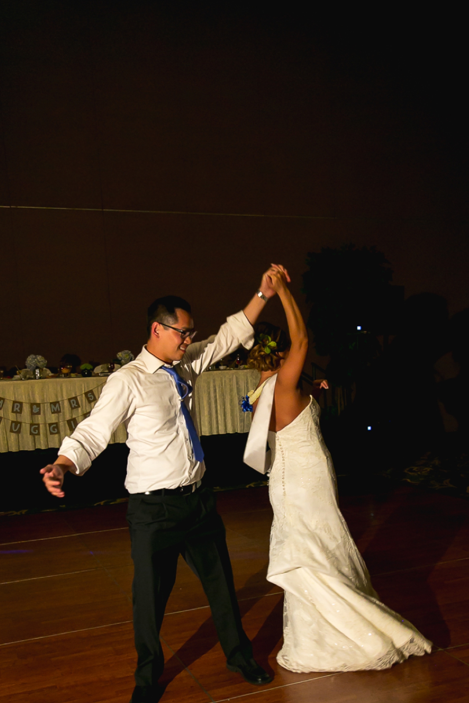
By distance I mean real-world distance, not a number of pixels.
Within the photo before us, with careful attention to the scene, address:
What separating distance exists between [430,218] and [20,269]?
604cm

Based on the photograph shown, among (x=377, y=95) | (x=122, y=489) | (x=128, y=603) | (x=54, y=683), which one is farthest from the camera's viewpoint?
(x=377, y=95)

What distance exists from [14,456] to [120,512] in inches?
47.1

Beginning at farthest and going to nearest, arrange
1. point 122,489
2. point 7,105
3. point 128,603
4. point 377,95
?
point 377,95 > point 7,105 > point 122,489 > point 128,603

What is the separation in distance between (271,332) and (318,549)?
106 centimetres

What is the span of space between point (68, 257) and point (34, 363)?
1.54 metres

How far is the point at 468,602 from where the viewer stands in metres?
3.59

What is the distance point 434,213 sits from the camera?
10040 mm

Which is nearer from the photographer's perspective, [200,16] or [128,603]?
[128,603]

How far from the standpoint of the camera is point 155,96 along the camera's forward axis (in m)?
8.62

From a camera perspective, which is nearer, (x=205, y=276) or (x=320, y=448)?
(x=320, y=448)

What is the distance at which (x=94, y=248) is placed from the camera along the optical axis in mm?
8322

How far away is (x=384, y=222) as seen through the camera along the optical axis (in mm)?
9765

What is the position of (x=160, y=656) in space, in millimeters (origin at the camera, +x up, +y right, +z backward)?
(-1269, -309, -2688)

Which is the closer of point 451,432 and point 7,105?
point 7,105

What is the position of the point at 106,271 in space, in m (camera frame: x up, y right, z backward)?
(1.02, -1.63, -8.38)

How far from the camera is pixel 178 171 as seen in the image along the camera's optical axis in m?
8.72

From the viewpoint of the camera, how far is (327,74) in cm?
948

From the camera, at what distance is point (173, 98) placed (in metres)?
8.72

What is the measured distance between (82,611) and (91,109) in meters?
6.52

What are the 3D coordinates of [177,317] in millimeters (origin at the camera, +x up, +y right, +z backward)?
(145, -242, -2772)

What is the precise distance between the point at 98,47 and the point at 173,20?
3.63 ft

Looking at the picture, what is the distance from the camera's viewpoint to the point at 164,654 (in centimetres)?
313
